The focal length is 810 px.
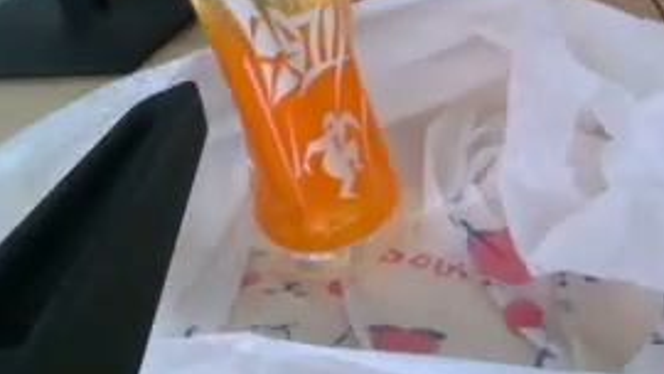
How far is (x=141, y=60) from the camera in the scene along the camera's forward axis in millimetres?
647

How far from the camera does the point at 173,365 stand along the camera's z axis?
29.9 cm

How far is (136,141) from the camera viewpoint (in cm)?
11.1

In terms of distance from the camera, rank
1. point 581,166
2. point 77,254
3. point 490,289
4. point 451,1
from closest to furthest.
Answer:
point 77,254 → point 581,166 → point 490,289 → point 451,1

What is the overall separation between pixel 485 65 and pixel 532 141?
11.3 cm

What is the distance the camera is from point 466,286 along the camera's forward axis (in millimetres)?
351

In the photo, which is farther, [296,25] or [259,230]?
[259,230]

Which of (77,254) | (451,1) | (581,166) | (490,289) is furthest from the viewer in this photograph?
(451,1)

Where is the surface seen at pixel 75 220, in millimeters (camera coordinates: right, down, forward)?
(-29, 4, 99)

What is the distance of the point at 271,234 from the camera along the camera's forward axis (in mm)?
379

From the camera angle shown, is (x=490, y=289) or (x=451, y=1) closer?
(x=490, y=289)

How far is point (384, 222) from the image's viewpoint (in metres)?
0.40

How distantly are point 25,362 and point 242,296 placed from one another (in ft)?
0.99

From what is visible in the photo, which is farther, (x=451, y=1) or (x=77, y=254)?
(x=451, y=1)

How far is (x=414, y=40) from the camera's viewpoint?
0.42 metres

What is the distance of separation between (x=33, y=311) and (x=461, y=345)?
0.25 m

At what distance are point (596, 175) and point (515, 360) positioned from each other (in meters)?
0.08

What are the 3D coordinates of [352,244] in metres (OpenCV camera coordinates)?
(0.011, 0.026, 0.369)

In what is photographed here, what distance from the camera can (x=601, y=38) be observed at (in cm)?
34.6

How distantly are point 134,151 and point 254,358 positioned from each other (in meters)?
0.19

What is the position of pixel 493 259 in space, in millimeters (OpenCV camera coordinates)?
(72, 32, 354)

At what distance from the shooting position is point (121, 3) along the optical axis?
0.74 m

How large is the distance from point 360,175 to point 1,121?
0.37 m
